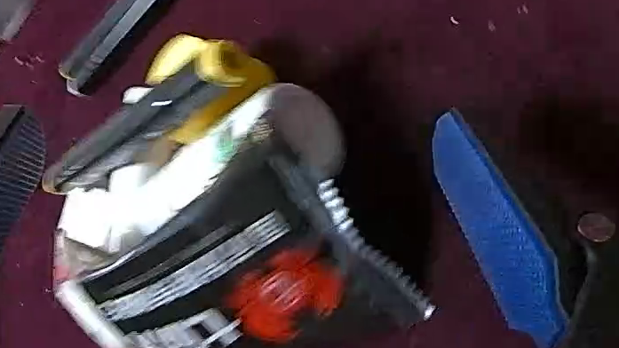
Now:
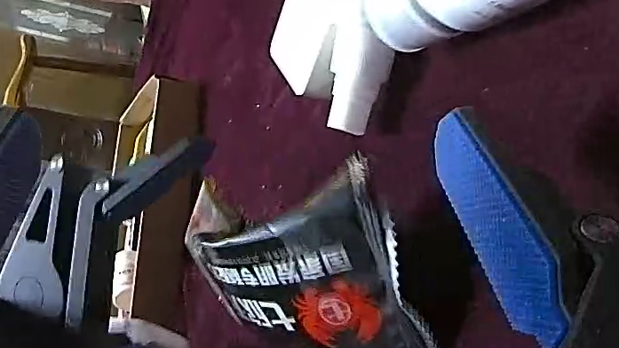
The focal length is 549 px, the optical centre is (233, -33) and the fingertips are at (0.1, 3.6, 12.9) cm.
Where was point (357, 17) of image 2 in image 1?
[130, 222]
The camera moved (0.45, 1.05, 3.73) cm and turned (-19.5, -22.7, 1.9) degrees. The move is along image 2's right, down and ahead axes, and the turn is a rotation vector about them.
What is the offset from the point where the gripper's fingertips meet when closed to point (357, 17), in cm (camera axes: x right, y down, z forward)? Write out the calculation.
In image 1: (130, 222)
Lens distortion: too large to triangulate
Estimated depth: about 18.2 cm
Right of the camera = (x - centre x) * depth / focal length = (357 - 233) * 18.2 / 549 = 4.1 cm
Down from the camera = (y - centre y) * depth / focal length = (17 - (-33)) * 18.2 / 549 = 1.7 cm
Offset = (right, down, depth) - fingertips = (4.1, 1.7, 18.2) - (0.1, 3.6, 12.9) = (4.0, -1.9, 5.3) cm
Between the fingers? no
